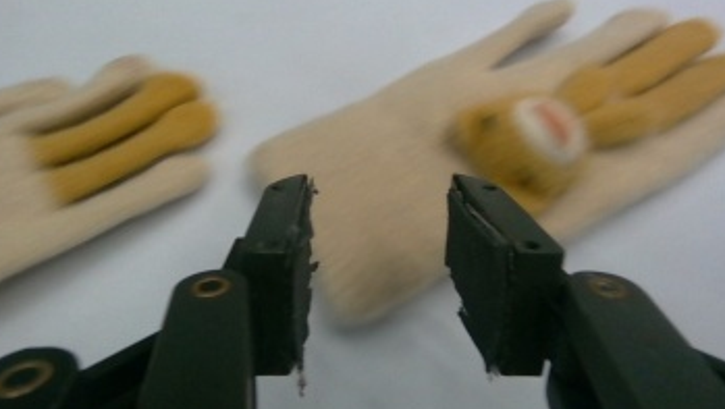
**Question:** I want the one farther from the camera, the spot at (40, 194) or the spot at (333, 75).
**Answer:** spot at (333, 75)

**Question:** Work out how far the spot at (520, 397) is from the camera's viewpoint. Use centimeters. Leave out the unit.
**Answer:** 13.2

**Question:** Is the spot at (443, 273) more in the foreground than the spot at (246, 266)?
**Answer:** No

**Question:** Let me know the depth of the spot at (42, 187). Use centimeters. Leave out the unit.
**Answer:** 14.6

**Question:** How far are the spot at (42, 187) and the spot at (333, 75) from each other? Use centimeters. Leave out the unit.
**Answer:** 12.1

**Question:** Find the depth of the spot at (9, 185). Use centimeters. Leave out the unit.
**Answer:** 14.3

